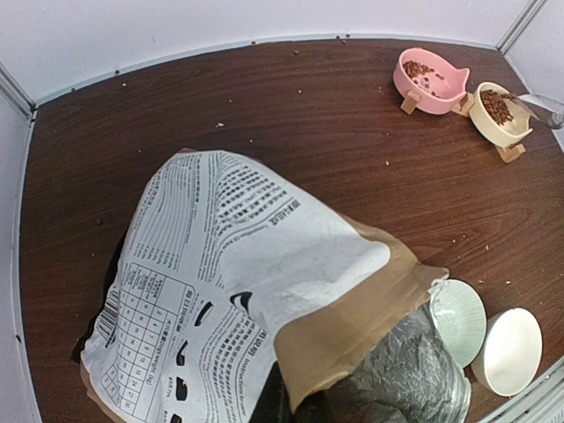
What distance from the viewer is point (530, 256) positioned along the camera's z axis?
15.33 inches

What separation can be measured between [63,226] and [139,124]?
0.638 ft

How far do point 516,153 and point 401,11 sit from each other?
37.1 cm

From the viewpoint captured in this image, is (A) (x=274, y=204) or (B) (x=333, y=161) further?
(B) (x=333, y=161)

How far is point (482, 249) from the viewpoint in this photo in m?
0.385

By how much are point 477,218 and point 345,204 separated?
21.9 centimetres

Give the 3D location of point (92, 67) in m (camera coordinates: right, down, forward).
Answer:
(-0.375, -0.292, 0.430)

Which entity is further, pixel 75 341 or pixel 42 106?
pixel 42 106

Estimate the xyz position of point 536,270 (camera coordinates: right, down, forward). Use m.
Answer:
(0.422, 0.086, 0.382)

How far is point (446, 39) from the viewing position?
0.565 meters

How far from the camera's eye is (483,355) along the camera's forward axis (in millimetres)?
278

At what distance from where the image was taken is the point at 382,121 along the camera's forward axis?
441mm

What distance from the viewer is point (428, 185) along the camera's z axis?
411 millimetres

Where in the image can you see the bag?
(265, 256)

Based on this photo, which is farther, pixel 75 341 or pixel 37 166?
pixel 37 166

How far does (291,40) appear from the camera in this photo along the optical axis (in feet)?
1.625

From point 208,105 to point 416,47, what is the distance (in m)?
0.452

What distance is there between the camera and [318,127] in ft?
1.398
